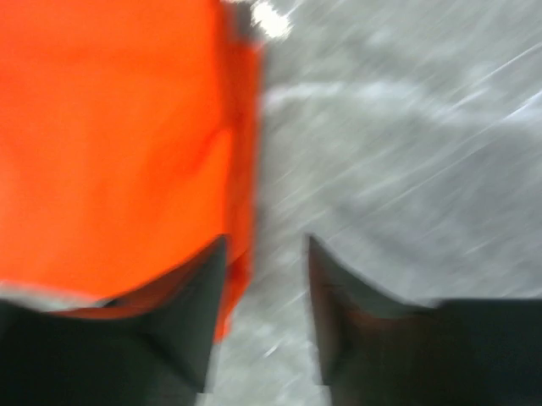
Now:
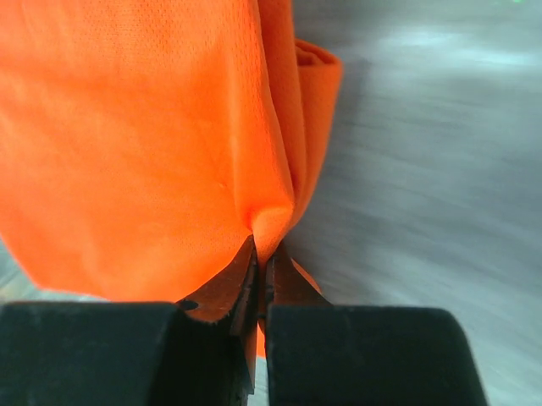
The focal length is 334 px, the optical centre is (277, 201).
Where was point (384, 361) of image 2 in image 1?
on the gripper
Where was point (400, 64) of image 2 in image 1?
[391, 103]
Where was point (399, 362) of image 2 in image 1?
on the gripper
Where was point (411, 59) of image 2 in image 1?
[398, 101]
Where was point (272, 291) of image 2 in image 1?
on the gripper
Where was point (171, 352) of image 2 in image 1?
on the gripper
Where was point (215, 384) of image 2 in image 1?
on the gripper
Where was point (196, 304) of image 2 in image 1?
on the gripper
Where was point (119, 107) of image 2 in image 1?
[181, 85]
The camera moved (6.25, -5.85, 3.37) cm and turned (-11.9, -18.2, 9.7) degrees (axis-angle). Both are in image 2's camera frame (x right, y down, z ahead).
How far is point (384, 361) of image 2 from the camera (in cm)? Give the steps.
In image 1: it moves with the camera, so can't triangulate
Depth by eye ≈ 3.0 cm
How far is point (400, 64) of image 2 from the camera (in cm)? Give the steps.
In image 1: (391, 103)
Lens distortion: small
Without the rotation = (391, 103) rotated by (11.9, 18.2, -9.7) degrees = (518, -41)
Shift in x = 518 - 400 = 118 px
Pixels from centre = 518 - 277 = 241 px
Depth = (focal length · move right - pixels from centre · move ahead) / shift = (334 · 6.25 - 241 · 3.37) / 118 = (2087.5 - 812.17) / 118 = 1275.33 / 118 = 10.8 cm
